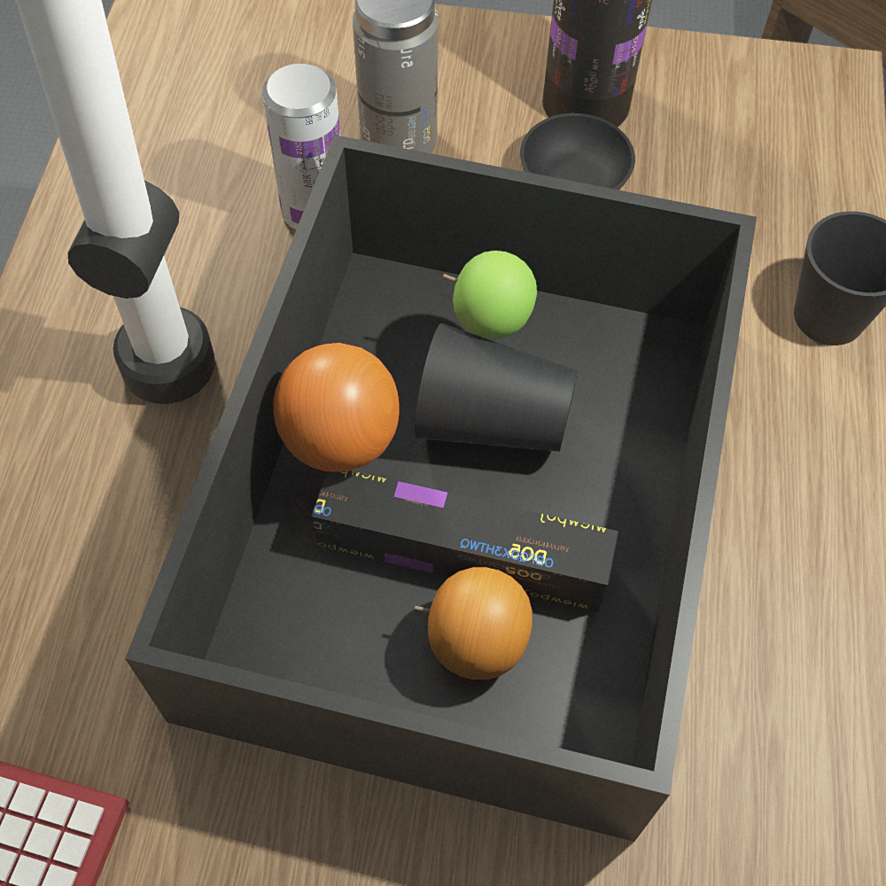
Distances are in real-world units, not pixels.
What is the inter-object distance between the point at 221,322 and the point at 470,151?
261 mm

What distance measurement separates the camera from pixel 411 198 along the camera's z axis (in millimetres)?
859

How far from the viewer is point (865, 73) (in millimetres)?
1043

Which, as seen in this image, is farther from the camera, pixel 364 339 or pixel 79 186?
pixel 364 339

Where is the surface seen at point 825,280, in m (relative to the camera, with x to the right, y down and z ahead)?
(0.270, -0.115, 0.832)

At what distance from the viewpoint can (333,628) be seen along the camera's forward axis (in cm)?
77.7

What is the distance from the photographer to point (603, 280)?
88.6cm

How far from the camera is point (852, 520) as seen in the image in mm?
824

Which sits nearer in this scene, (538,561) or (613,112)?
(538,561)

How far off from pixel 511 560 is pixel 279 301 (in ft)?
0.74

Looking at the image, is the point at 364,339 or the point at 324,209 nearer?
the point at 324,209

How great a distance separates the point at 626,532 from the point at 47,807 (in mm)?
410

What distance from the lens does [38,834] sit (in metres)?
0.70

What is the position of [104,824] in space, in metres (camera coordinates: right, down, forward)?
(-0.201, 0.227, 0.702)

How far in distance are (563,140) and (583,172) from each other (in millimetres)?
34

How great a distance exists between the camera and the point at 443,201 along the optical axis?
33.63 inches

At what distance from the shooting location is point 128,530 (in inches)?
32.03
